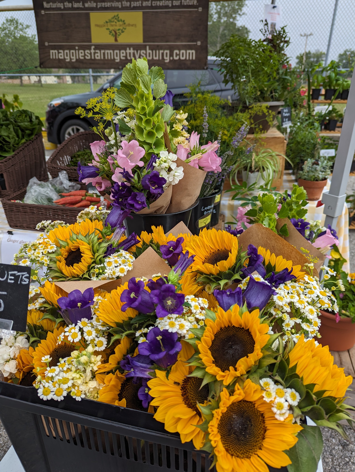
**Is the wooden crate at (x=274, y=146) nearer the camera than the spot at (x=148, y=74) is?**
Nope.

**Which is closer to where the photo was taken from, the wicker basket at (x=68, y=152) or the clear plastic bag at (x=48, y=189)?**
The clear plastic bag.

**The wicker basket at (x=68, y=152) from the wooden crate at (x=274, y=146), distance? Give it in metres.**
1.032 metres.

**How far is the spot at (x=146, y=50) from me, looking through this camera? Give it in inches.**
86.5 inches.

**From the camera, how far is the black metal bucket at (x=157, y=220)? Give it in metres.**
1.304 metres.

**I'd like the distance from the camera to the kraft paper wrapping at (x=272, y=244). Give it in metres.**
1.108 metres.

